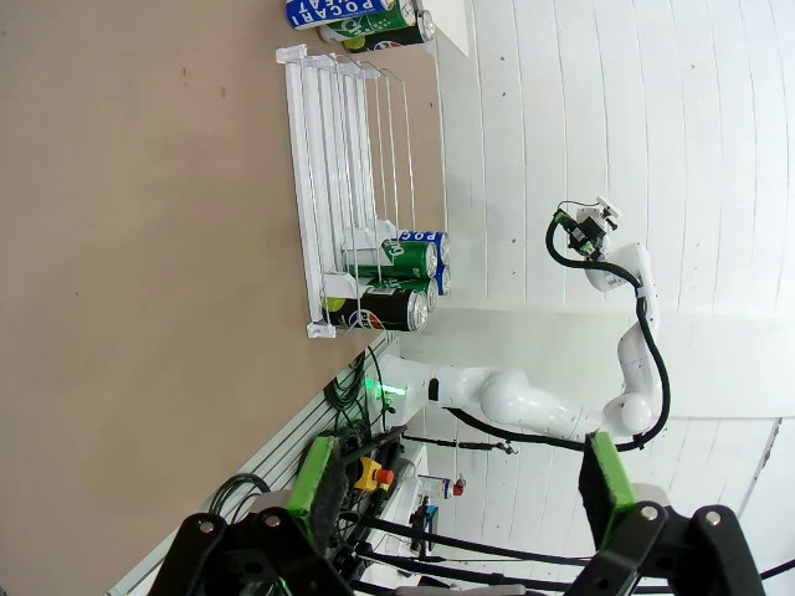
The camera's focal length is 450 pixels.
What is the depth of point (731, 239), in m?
1.619
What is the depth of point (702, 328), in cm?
176.8
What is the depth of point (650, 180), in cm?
170.3
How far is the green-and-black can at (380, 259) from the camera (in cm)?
65.5
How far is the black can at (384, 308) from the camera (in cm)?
59.9
